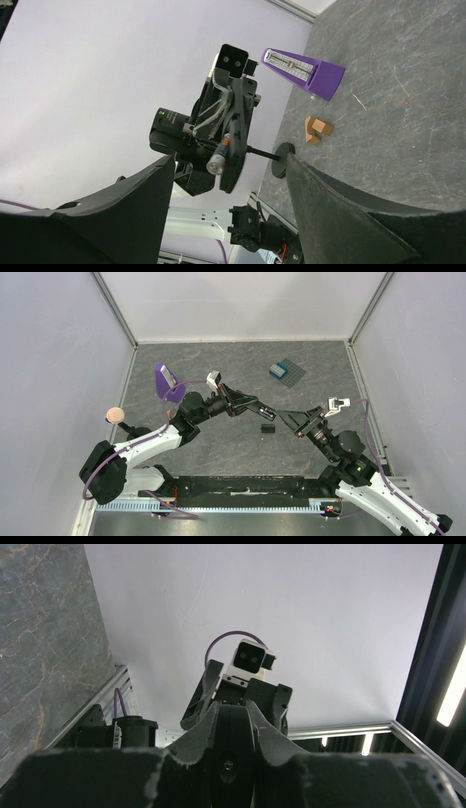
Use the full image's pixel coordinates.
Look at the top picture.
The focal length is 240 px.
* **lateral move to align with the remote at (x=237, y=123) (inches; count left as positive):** -0.2
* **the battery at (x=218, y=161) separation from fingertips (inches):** 0.3
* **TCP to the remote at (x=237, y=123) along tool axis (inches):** 1.6
